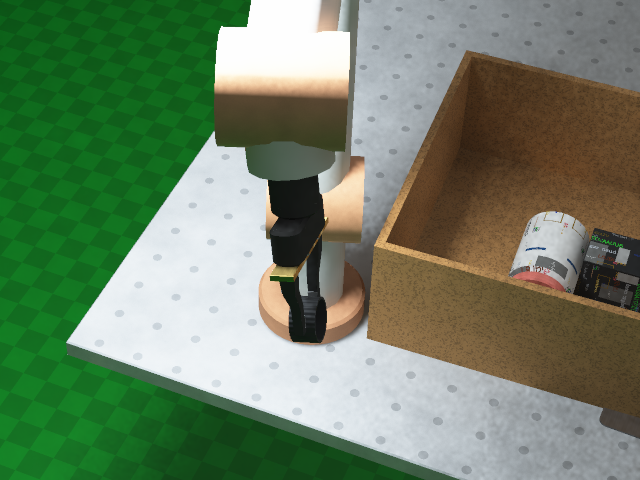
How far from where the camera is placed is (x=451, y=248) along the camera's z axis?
191.9 centimetres

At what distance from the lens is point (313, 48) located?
1.209m

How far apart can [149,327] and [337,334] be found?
0.240m

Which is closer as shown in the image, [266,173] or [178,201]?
[266,173]

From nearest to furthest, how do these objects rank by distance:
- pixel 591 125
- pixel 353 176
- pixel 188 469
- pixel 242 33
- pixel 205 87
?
pixel 242 33
pixel 353 176
pixel 591 125
pixel 188 469
pixel 205 87

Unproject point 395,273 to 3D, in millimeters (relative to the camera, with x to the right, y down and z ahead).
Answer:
(91, 40, 1706)

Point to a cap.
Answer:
(312, 320)

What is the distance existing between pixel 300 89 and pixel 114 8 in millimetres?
2535

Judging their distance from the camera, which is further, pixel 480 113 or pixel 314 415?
pixel 480 113

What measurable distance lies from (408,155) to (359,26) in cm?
30.7

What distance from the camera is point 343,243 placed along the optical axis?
68.38 inches

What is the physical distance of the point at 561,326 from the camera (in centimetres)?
166.8

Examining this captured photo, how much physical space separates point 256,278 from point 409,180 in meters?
0.255

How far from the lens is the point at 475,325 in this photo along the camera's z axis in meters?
1.719

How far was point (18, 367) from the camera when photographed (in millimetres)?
2818

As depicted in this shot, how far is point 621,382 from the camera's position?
1698 mm

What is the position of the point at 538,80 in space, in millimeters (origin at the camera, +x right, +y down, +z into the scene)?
(296, -216, 1929)

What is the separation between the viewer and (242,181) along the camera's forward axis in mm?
2002
